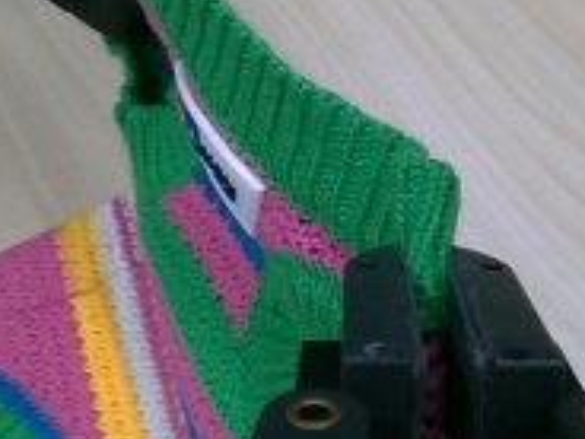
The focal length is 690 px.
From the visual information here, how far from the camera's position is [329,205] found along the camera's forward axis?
14.8 cm

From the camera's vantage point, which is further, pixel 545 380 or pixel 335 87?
pixel 335 87

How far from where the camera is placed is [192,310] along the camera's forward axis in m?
0.203

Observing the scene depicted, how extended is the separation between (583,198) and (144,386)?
173 mm

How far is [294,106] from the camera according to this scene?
151 millimetres

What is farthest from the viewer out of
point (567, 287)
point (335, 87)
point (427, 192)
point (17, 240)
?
point (335, 87)

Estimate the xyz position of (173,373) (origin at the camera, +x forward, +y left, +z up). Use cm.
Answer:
(21.6, 3.6, -4.8)

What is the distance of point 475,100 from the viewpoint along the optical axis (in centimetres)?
28.3

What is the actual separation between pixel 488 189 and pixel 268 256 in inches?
4.91

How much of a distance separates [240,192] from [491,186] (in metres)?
0.128

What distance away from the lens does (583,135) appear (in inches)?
10.68

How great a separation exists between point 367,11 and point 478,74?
0.059m

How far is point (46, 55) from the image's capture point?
307 mm

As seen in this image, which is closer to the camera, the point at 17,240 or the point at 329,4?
the point at 17,240

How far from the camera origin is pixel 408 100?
28.5 centimetres

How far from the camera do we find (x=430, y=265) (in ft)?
0.408

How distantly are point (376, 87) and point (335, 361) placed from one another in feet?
0.699

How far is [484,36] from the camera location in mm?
300

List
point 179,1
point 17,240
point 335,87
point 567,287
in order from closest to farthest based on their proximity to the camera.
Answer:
point 179,1 → point 567,287 → point 17,240 → point 335,87

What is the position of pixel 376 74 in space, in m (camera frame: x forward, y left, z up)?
(0.292, -0.036, 0.061)

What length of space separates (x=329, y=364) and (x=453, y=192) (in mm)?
59

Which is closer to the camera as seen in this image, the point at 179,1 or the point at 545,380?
the point at 545,380

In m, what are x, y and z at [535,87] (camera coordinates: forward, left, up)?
(0.285, -0.103, 0.055)
